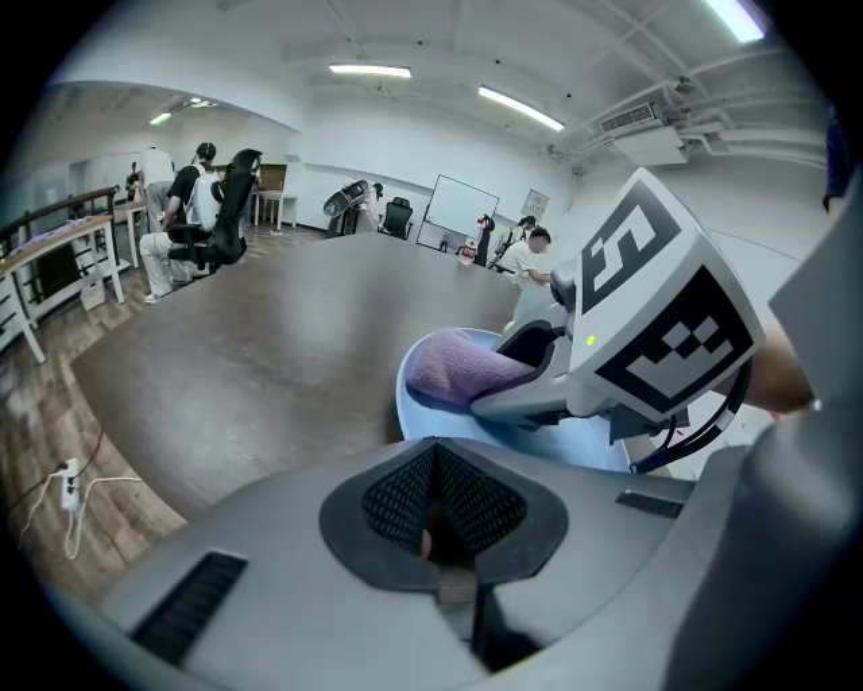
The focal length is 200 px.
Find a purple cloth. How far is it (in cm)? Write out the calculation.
Location: (453, 370)
Edge pixels: (454, 403), (481, 348)
Apparent span = √((481 − 454)² + (403 − 348)²) = 61 px
Physical span ≈ 5.2 cm
Distance = focal length × physical span / apparent span = 200 × 5.2 / 61 = 17.0 cm
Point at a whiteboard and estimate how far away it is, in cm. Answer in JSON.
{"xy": [460, 205], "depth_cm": 371.3}
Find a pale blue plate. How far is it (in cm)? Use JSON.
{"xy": [576, 443], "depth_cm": 17.9}
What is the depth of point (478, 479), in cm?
7.6
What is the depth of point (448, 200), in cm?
367.3
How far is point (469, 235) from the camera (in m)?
3.973
